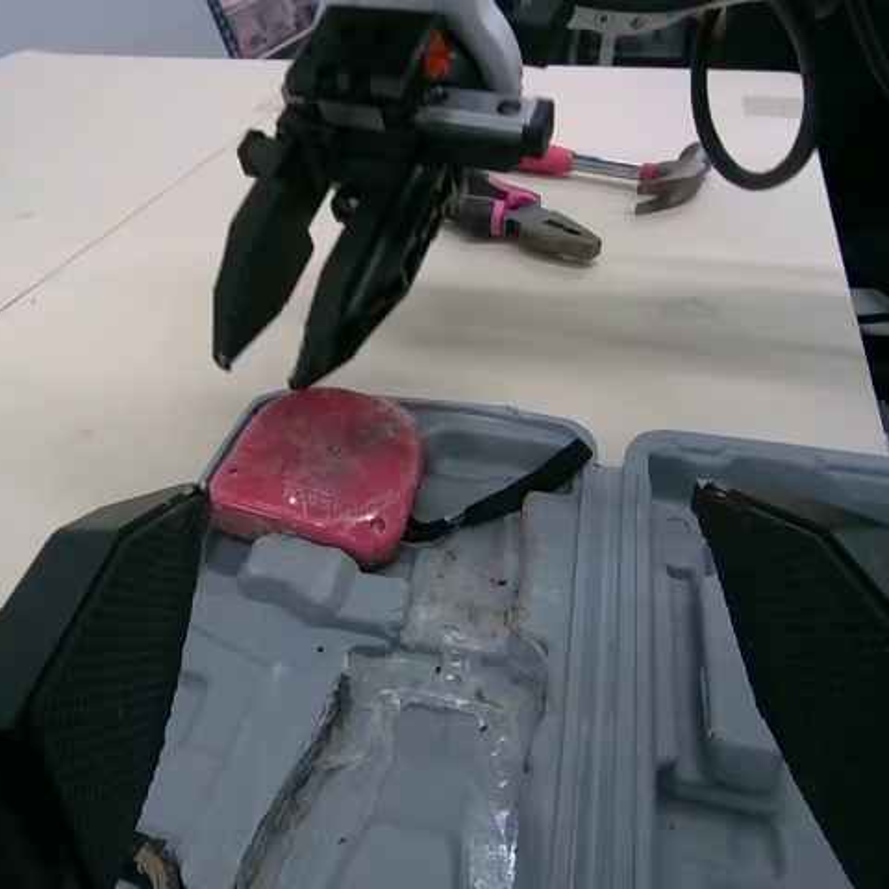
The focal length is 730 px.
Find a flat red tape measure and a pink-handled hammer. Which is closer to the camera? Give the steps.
Flat red tape measure: pixel (317, 467), depth ≈ 22.5 cm
Pink-handled hammer: pixel (649, 171), depth ≈ 41.4 cm
Comparison: 22.5 < 41.4
Closer: flat red tape measure
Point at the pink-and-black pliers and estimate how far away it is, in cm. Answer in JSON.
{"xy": [532, 217], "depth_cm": 37.6}
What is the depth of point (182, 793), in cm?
16.3
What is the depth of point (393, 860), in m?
0.148
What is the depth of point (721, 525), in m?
0.095
